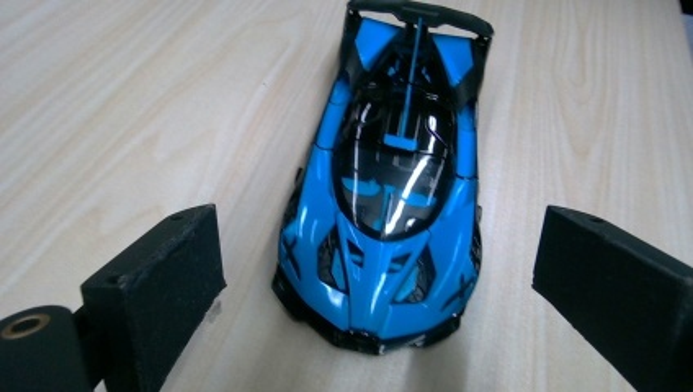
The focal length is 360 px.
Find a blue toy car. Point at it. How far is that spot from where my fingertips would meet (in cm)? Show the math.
Where the fingertips would meet: at (378, 216), depth: about 11.2 cm
Blue toy car: at (376, 276), depth: about 11.2 cm
Ahead = object depth - fingertip depth = 11.2 - 11.2 = 0.0 cm
Right of the fingertips: about -0.1 cm
Down from the fingertips: about 1.9 cm
Total distance = sqrt(ahead^2 + right^2 + down^2) = sqrt(0.0^2 + (-0.1)^2 + 1.9^2) = 1.9 cm
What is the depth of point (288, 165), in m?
0.153
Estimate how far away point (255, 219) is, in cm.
14.0
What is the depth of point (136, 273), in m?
0.059
